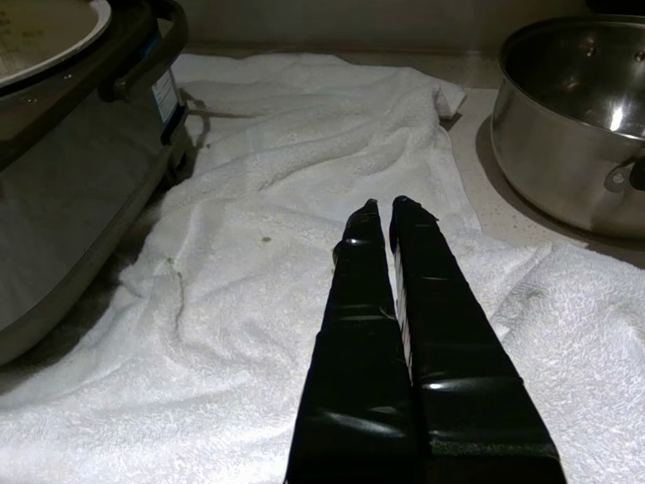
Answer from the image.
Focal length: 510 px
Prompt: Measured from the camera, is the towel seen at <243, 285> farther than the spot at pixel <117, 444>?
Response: Yes.

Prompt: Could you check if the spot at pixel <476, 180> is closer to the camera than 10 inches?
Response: No.

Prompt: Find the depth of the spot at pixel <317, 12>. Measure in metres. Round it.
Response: The camera is 0.64 metres from the spot at pixel <317, 12>.

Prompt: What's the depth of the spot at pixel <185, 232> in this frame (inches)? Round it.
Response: Around 18 inches.

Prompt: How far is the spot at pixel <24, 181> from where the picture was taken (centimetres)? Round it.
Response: Maybe 30 centimetres.

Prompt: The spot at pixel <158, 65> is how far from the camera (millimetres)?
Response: I'd say 401 millimetres.

